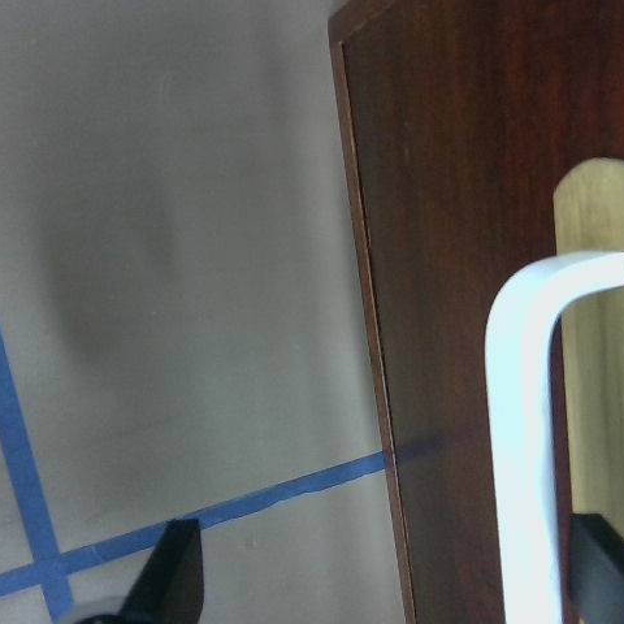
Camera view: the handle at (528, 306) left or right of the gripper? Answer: Right.
